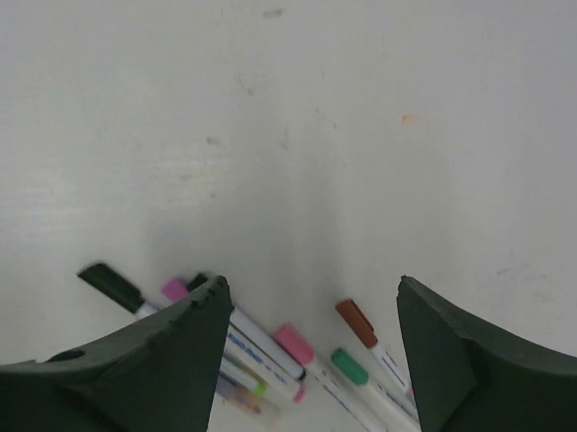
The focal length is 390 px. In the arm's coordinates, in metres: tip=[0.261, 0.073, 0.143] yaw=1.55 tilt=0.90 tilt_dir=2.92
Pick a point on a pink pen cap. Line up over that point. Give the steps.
Pink pen cap: at (287, 336)
Where the gripper would land: (272, 263)
Error right in the image ≈ 0.010 m
Error up in the image ≈ -0.051 m
Image right, in the arm's axes = (cos(yaw), sin(yaw)) = (cos(1.55), sin(1.55)) = (0.021, 1.000)
Image up, in the arm's axes = (-sin(yaw), cos(yaw)) = (-1.000, 0.021)
Move = error right × image right + error up × image up = 0.010 × (0.021, 1.000) + (-0.051) × (-1.000, 0.021) = (0.051, 0.009) m
Goal = tip + move = (0.261, 0.073) + (0.051, 0.009) = (0.312, 0.082) m
Distance to move = √(0.051² + 0.009²) = 0.052 m
Already lined up (within 0.02 m)? 0.052 ≥ 0.02, so no
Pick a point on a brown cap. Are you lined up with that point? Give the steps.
Brown cap: at (348, 308)
Where the gripper would land: (272, 263)
Error right in the image ≈ 0.055 m
Error up in the image ≈ -0.033 m
Image right, in the arm's axes = (cos(yaw), sin(yaw)) = (cos(1.55), sin(1.55)) = (0.021, 1.000)
Image up, in the arm's axes = (-sin(yaw), cos(yaw)) = (-1.000, 0.021)
Move = error right × image right + error up × image up = 0.055 × (0.021, 1.000) + (-0.033) × (-1.000, 0.021) = (0.034, 0.054) m
Goal = tip + move = (0.261, 0.073) + (0.034, 0.054) = (0.295, 0.127) m
Distance to move = √(0.034² + 0.054²) = 0.064 m
Lined up (within 0.02 m)? 0.064 ≥ 0.02, so no
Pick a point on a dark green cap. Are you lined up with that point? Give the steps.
Dark green cap: at (341, 360)
Where the gripper would land: (272, 263)
Error right in the image ≈ 0.050 m
Error up in the image ≈ -0.071 m
Image right, in the arm's axes = (cos(yaw), sin(yaw)) = (cos(1.55), sin(1.55)) = (0.021, 1.000)
Image up, in the arm's axes = (-sin(yaw), cos(yaw)) = (-1.000, 0.021)
Move = error right × image right + error up × image up = 0.050 × (0.021, 1.000) + (-0.071) × (-1.000, 0.021) = (0.072, 0.049) m
Goal = tip + move = (0.261, 0.073) + (0.072, 0.049) = (0.333, 0.122) m
Distance to move = √(0.072² + 0.049²) = 0.087 m
Lined up (within 0.02 m)? 0.087 ≥ 0.02, so no
